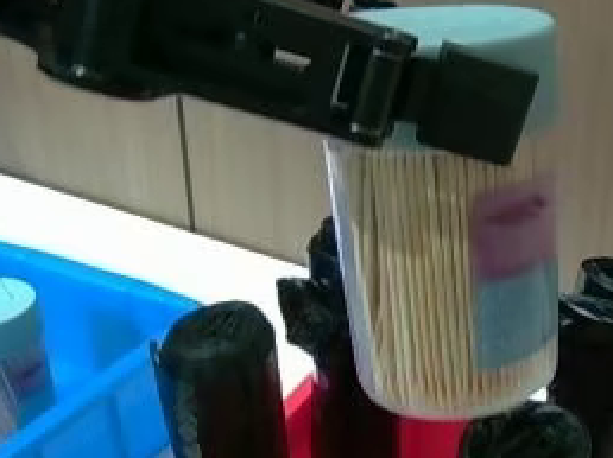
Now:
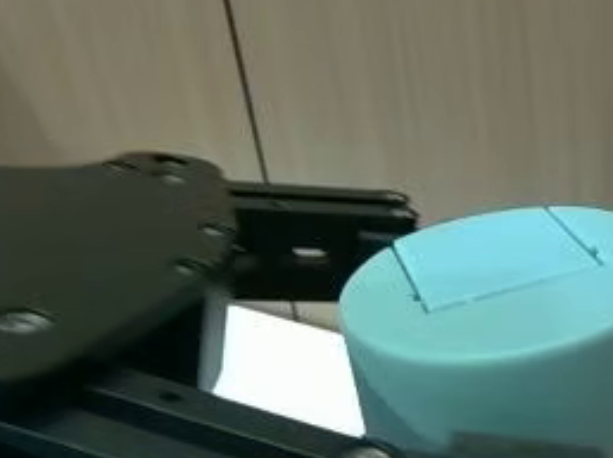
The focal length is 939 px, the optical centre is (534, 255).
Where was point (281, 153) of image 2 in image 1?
hidden
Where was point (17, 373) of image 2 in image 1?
out of view
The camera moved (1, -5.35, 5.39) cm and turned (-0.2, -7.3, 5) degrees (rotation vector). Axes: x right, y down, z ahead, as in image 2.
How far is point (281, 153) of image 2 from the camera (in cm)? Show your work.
Same point in image 1: hidden, so can't triangulate
Depth ≈ 62.4 cm
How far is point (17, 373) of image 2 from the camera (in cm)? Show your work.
Same point in image 1: out of view, so can't triangulate
Depth ≈ 9.2 cm
